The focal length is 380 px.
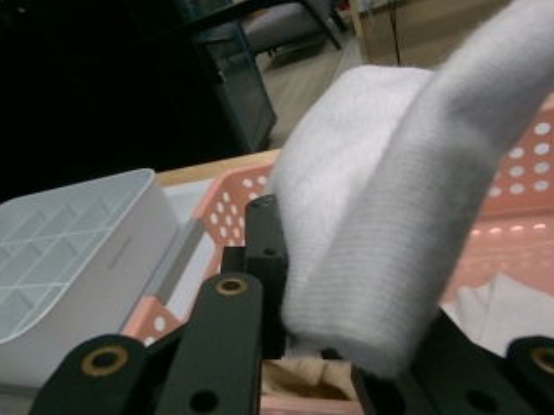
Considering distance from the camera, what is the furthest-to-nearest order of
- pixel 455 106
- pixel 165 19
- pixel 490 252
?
pixel 165 19, pixel 490 252, pixel 455 106

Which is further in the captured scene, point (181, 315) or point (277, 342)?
point (181, 315)

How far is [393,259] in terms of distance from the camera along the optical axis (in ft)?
0.209

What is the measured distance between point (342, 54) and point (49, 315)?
3.121m

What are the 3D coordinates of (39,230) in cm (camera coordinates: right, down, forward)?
(-31.1, 2.9, 47.5)

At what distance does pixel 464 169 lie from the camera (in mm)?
63

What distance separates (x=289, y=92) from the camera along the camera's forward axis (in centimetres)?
273.9

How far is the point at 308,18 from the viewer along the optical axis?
10.248 feet

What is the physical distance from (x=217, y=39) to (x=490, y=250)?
1.609 m

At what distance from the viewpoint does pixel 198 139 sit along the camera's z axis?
1.597 meters

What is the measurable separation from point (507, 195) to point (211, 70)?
1445 mm

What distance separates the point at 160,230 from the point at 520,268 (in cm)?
33.6

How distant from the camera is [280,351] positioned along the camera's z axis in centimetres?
8.6

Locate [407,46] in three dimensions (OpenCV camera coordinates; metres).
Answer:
(0.471, -0.586, 1.385)

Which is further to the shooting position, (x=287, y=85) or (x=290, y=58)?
(x=290, y=58)

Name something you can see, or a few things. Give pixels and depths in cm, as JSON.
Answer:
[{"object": "white sock", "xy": [388, 198], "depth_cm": 6.6}]

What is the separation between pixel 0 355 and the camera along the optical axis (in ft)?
0.939

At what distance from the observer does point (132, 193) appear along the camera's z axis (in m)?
0.462
